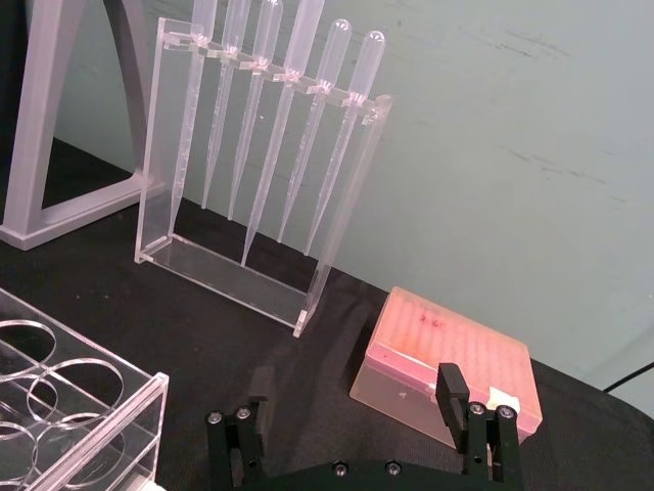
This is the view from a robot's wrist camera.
Pixel column 409, row 423 sits 284 mm from the camera.
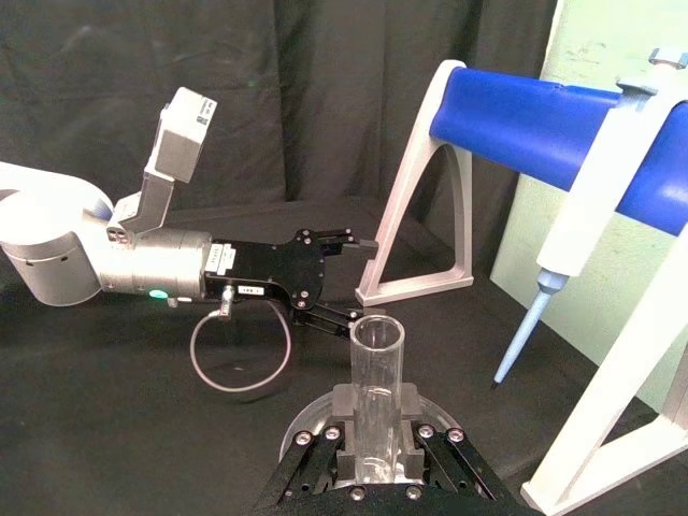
Pixel column 329, row 28 sits 687 mm from the camera.
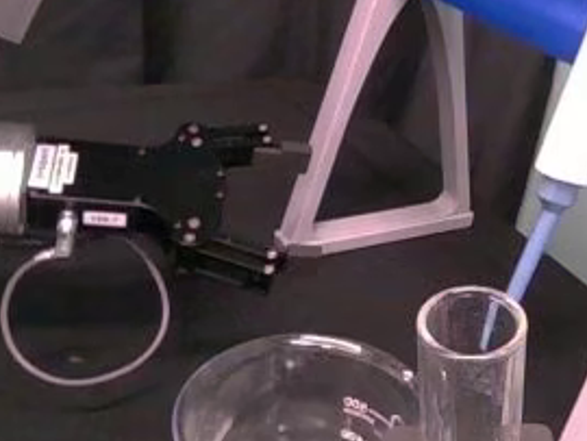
Pixel column 544, row 120 sits 1067 mm from the camera.
